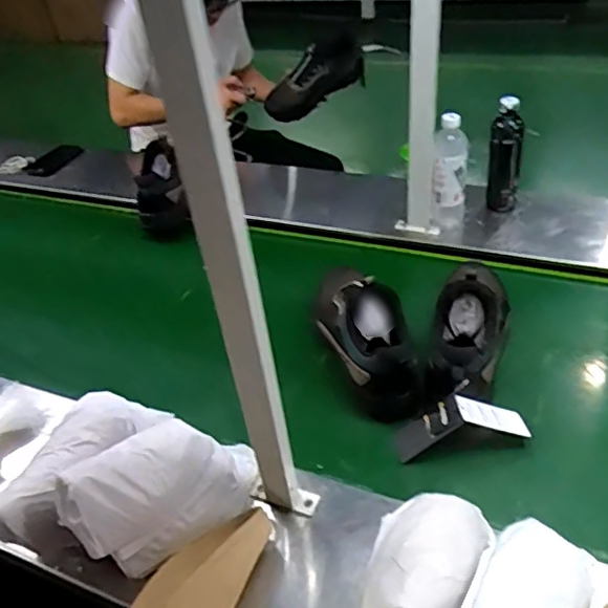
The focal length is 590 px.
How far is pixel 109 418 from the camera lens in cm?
73.4

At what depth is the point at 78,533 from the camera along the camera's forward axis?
0.622 meters

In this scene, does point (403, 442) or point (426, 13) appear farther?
point (426, 13)

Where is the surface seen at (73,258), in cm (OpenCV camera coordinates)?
(-55.1, -10.9, 141.3)

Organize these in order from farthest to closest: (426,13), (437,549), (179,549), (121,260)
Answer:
(121,260)
(426,13)
(179,549)
(437,549)

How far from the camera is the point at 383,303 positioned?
857 millimetres

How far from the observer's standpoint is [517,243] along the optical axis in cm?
121.4

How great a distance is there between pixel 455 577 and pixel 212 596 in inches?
9.88

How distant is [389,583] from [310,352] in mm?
429

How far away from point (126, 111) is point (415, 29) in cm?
88.7

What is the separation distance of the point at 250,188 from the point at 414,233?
609 mm

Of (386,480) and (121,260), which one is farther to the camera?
(121,260)

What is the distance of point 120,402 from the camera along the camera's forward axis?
30.04 inches

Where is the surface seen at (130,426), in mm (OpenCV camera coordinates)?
(-215, 151, 730)

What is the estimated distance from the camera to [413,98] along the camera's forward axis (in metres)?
1.018

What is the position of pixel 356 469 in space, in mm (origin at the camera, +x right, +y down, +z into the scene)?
(76, 237, 846)

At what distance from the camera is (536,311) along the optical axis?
1.086m

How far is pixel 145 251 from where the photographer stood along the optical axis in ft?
4.408

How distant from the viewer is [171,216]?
4.153 ft

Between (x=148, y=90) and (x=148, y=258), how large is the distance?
1.909ft

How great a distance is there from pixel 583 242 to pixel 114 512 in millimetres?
1013

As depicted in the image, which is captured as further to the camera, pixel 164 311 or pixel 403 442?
pixel 164 311

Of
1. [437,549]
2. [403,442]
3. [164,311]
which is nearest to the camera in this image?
[437,549]
